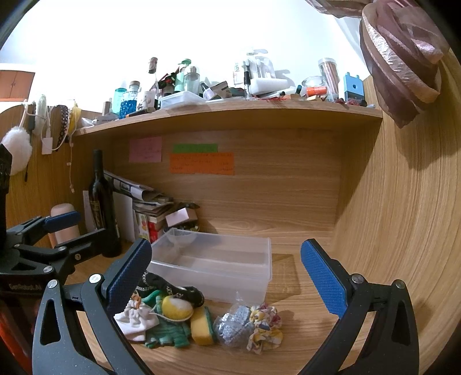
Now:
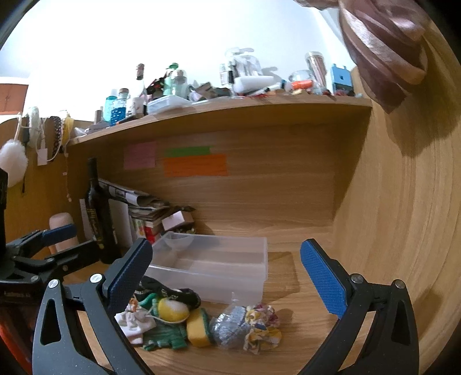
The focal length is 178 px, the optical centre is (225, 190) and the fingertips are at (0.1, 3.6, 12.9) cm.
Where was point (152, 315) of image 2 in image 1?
[155, 312]
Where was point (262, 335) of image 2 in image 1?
[266, 335]
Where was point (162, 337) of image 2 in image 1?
[165, 335]
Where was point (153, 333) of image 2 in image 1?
[156, 330]
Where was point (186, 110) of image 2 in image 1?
[200, 108]
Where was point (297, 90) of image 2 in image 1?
[312, 96]
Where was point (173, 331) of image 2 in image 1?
[175, 329]
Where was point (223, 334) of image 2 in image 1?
[227, 333]
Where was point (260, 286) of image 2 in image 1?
[263, 286]
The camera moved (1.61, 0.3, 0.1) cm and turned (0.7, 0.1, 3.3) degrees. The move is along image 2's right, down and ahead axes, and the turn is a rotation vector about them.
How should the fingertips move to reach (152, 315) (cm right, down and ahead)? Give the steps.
Same point in image 1: (155, 312)
Lens distortion: too large to triangulate
Estimated depth ≈ 21.2 cm
Right of the camera ≈ -11.5 cm
Down from the camera ≈ 19.7 cm
Offset = (right, down, depth) - fingertips = (-11.5, 19.7, 21.2) - (0.1, 3.6, 12.9) = (-11.6, 16.1, 8.3) cm
Is that point where the fingertips would close? no
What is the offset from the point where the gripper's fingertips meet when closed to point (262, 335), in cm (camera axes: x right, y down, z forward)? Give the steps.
Same point in image 1: (266, 335)
Lens distortion: too large to triangulate
Estimated depth ≈ 16.7 cm
Right of the camera ≈ 4.7 cm
Down from the camera ≈ 18.3 cm
Offset = (right, down, depth) - fingertips = (4.7, 18.3, 16.7) - (0.1, 3.6, 12.9) = (4.6, 14.7, 3.8) cm
Is that point where the fingertips would close? no
